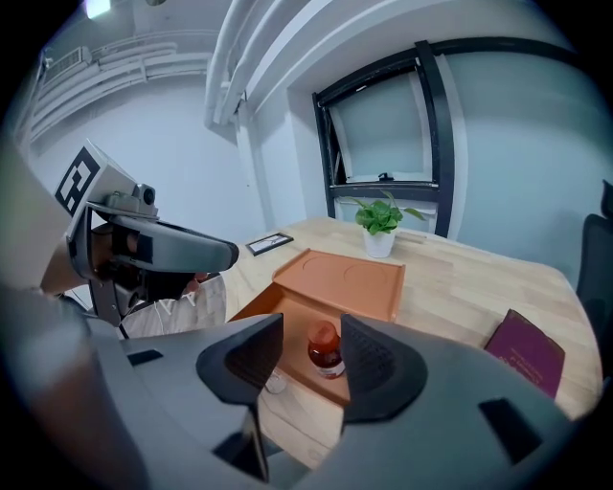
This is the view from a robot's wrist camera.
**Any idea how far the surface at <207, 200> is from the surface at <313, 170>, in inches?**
55.1 in

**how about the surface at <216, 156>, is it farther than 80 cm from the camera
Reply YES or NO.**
YES

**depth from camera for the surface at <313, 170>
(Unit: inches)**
44.8 in

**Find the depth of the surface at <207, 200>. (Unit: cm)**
158.3 cm

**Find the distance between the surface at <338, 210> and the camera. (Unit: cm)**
133.3 cm

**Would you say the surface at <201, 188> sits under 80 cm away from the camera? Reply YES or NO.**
NO

